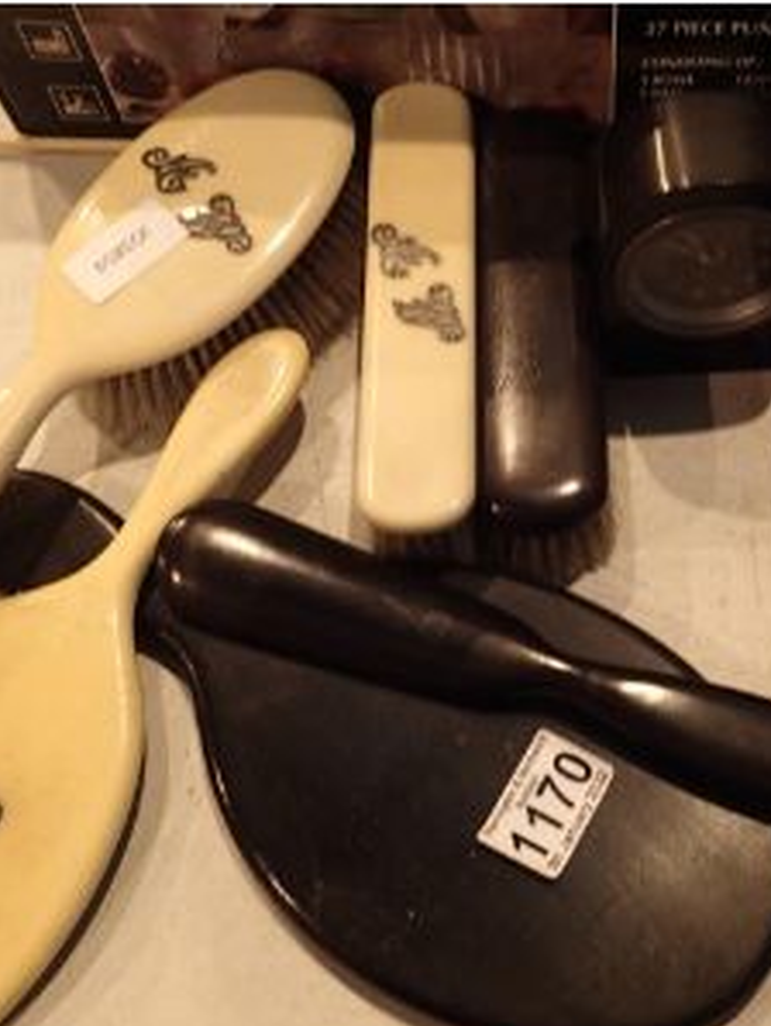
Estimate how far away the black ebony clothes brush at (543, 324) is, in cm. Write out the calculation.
Opposite edges: (543, 112), (543, 534)
True size across the view ≈ 18.1 cm
Apparent size = 534 - 112 = 422 px
Focal length ≈ 1170 px
Depth = focal length · true size / apparent size = 1170 · 18.1 / 422 = 50.2 cm
